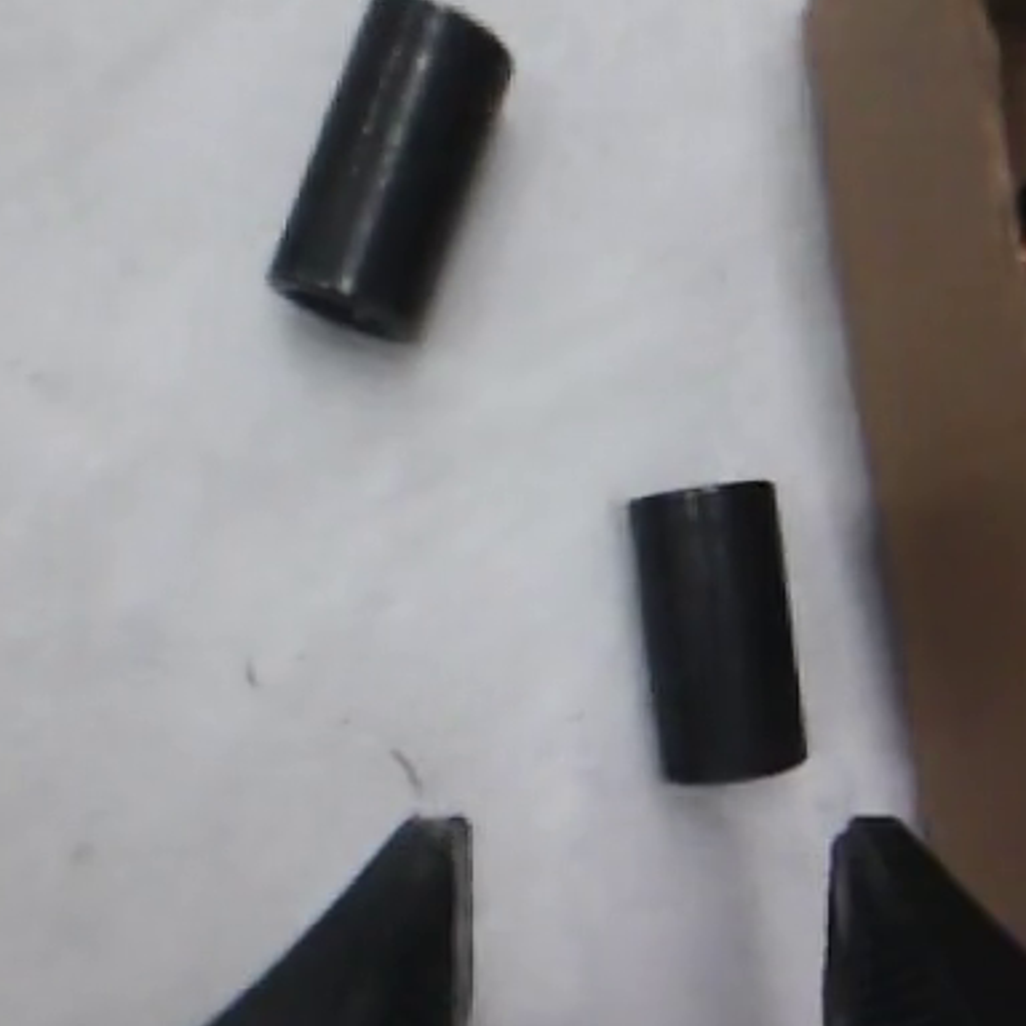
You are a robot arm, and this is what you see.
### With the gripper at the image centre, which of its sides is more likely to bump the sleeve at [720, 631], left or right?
Right.

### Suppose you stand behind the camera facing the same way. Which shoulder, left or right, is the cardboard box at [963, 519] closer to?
Right.

